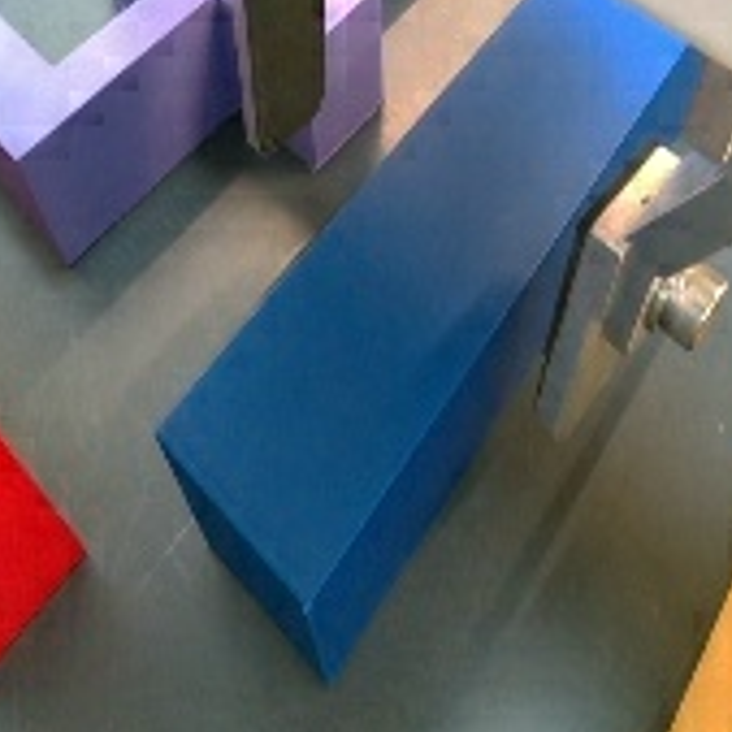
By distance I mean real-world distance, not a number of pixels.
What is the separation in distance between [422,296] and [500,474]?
0.042 meters

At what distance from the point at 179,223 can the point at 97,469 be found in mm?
58

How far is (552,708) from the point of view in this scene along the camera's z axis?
131 millimetres

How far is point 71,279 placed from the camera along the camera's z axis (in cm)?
18.2

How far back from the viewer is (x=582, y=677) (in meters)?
0.133

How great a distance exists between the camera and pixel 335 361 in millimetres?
123

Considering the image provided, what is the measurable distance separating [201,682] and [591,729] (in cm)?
7.7

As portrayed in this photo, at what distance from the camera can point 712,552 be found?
14.3 cm

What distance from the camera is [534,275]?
0.428ft

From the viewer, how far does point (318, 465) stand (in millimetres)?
114

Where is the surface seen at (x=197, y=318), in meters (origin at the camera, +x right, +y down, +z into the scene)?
(-0.043, -0.009, 0.175)

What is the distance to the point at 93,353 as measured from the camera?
0.564 feet

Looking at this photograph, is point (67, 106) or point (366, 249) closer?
point (366, 249)

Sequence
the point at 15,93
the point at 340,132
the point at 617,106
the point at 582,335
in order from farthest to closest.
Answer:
the point at 340,132
the point at 15,93
the point at 617,106
the point at 582,335

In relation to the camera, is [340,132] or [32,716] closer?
[32,716]

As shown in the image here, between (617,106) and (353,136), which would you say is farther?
(353,136)

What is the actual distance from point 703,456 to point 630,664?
0.042 m

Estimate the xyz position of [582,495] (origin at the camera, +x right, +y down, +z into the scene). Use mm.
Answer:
(48, 22, 149)

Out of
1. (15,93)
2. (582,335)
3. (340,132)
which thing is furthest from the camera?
(340,132)

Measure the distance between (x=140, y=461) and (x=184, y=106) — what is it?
0.258 feet

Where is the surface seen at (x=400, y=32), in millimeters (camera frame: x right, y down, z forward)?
(11, -81, 220)

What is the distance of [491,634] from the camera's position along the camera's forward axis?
0.138m
